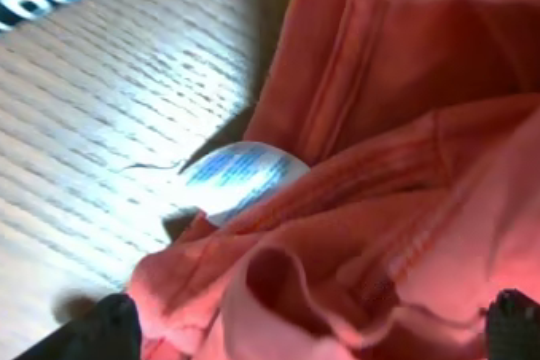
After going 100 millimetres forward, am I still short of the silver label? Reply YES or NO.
NO
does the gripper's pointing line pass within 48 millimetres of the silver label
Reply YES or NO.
YES
